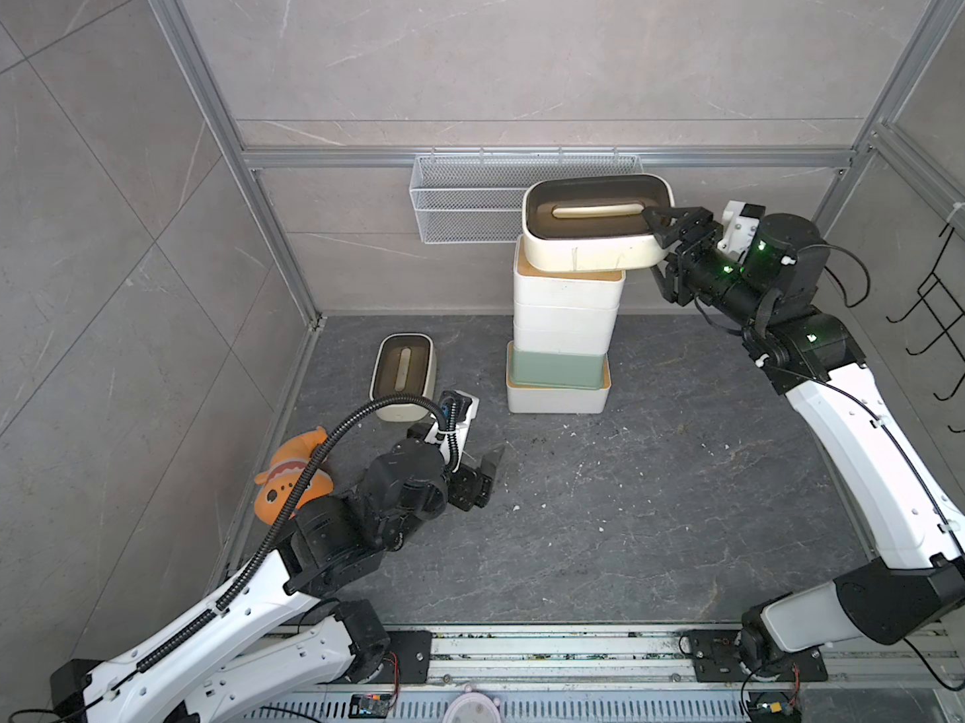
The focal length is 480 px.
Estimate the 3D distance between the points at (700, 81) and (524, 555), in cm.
89.3
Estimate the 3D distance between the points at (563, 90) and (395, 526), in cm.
76.7
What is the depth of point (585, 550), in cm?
85.9
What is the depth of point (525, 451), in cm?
98.1
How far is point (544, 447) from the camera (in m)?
0.990
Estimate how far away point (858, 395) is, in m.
0.453
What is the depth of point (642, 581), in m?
0.829
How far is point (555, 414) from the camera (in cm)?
104.0
